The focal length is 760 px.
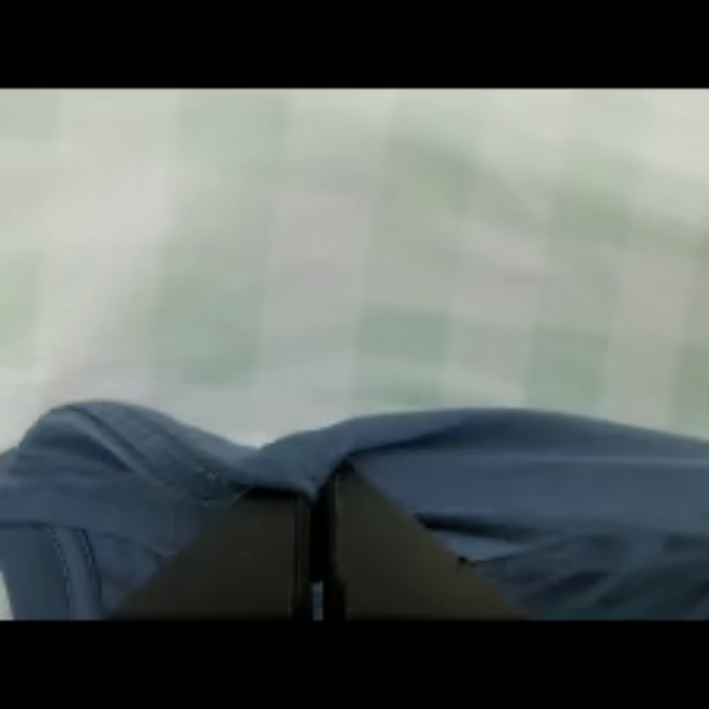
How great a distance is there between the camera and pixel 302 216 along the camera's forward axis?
0.924ft

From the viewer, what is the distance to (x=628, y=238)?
0.324 m

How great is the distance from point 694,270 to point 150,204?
9.25 inches

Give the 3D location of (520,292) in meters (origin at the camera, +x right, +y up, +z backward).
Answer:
(0.078, 0.030, -0.313)

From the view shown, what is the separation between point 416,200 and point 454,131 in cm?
3.1

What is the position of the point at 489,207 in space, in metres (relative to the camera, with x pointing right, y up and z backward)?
(0.063, 0.064, -0.304)

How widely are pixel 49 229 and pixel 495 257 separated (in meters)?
0.169

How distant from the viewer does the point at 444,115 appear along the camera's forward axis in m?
0.294

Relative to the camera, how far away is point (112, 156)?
26.0cm

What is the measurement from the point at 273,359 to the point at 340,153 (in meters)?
0.081

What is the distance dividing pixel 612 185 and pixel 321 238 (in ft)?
0.425

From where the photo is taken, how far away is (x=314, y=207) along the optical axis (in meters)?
0.283

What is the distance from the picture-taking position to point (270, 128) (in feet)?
0.901

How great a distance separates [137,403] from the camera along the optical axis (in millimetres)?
272

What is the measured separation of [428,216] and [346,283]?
0.042 meters

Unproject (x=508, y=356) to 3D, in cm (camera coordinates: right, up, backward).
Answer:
(7.4, 0.4, -31.6)

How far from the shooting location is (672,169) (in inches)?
12.85

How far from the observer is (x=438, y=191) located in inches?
11.67
